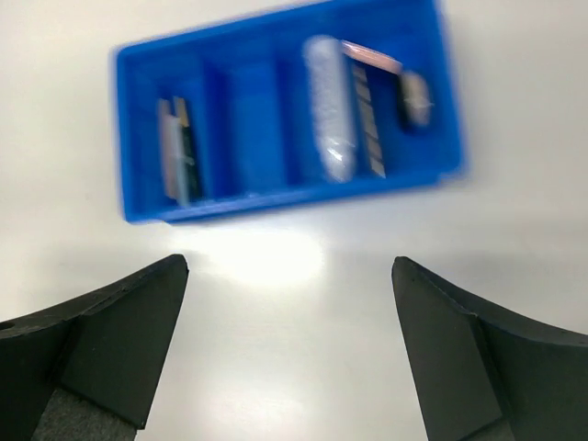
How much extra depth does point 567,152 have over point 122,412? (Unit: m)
0.28 m
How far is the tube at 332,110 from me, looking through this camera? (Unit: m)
0.38 m
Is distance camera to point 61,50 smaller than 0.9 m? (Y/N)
Y
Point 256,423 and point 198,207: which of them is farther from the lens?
Point 256,423
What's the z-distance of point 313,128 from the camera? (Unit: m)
0.43 m
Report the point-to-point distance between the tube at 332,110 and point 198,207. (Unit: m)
0.17 m
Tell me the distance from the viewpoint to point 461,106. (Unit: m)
0.40 m
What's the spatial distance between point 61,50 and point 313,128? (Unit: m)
0.38 m
